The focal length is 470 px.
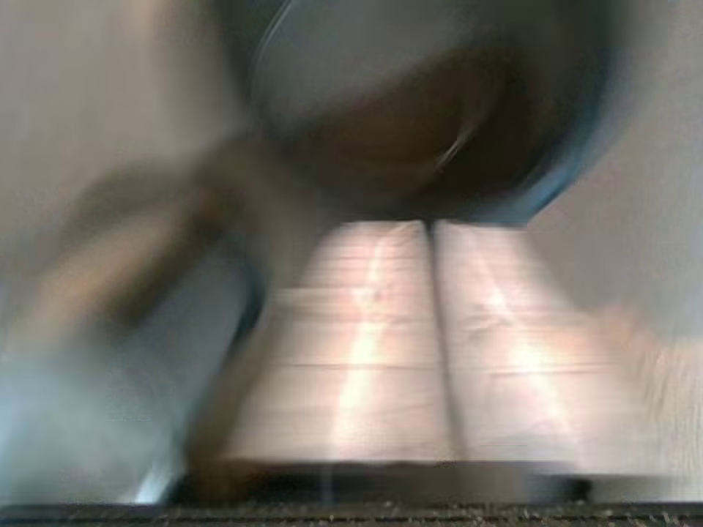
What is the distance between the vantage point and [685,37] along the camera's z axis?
0.538m

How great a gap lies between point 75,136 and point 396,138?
33.4cm

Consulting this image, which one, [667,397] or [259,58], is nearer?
[259,58]

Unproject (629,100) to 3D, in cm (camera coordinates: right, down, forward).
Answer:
(34.0, -20.0, 55.5)

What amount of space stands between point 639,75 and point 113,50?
1.937 feet

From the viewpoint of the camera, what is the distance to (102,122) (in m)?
0.508

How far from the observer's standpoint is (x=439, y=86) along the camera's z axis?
514 mm

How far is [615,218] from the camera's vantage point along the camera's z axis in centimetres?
59.3

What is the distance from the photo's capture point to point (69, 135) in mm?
510

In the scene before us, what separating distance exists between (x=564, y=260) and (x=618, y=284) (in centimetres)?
9.1

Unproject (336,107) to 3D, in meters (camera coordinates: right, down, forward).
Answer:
(-0.016, -0.170, 0.522)

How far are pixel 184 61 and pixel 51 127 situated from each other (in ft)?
0.498

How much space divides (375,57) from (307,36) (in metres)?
0.075

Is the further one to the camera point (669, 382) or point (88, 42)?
point (669, 382)

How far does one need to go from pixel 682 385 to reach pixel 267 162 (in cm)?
64.1

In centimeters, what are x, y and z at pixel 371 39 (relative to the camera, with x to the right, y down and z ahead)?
(2.2, -23.9, 50.7)

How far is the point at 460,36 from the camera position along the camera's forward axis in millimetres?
509

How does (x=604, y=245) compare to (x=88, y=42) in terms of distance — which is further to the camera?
(x=604, y=245)

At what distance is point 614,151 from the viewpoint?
0.572 m

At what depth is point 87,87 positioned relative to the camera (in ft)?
1.639

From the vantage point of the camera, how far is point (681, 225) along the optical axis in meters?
0.603
